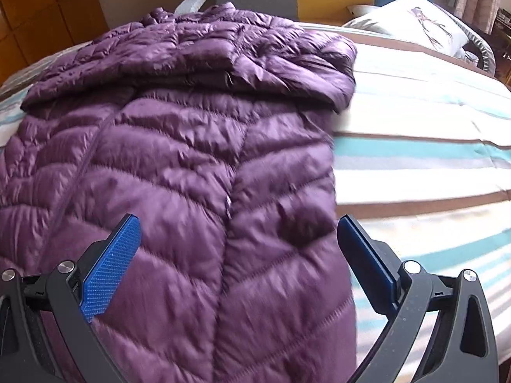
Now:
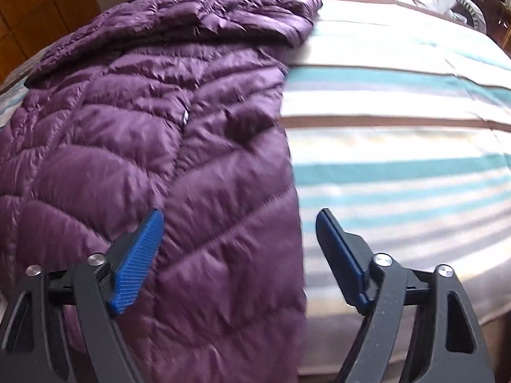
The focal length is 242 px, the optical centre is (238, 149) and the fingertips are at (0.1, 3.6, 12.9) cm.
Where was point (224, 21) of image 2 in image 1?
[260, 70]
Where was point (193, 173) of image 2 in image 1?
[247, 285]
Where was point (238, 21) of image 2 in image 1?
[276, 72]
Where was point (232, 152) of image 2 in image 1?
[288, 258]
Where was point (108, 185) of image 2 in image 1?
[144, 292]
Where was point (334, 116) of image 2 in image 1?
[381, 204]
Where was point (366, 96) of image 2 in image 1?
[408, 176]
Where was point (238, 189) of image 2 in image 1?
[302, 309]
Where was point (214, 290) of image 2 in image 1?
out of view
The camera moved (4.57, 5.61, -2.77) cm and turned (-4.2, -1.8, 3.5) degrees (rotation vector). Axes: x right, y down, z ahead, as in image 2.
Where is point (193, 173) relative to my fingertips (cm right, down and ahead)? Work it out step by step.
Match in image 1: (247, 285)
Lens distortion: too large to triangulate
Depth ≈ 16.4 cm
Right of the camera = (x - centre x) × depth / focal length = (193 - 238) × 16.4 / 242 = -3.0 cm
Down from the camera = (y - centre y) × depth / focal length = (173 - 149) × 16.4 / 242 = 1.6 cm
From the fingertips = (right, down, depth) - fingertips = (-3.0, 1.6, 16.4) - (0.1, 3.6, 12.9) = (-3.1, -2.0, 3.5) cm
Between the fingers? no
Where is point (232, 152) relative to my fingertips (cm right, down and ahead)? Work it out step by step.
Match in image 1: (288, 258)
Lens distortion: too large to triangulate
Depth ≈ 17.2 cm
Right of the camera = (x - centre x) × depth / focal length = (232 - 238) × 17.2 / 242 = -0.4 cm
Down from the camera = (y - centre y) × depth / focal length = (152 - 149) × 17.2 / 242 = 0.2 cm
From the fingertips = (right, down, depth) - fingertips = (-0.4, 0.2, 17.2) - (0.1, 3.6, 12.9) = (-0.5, -3.4, 4.3) cm
Between the fingers? no
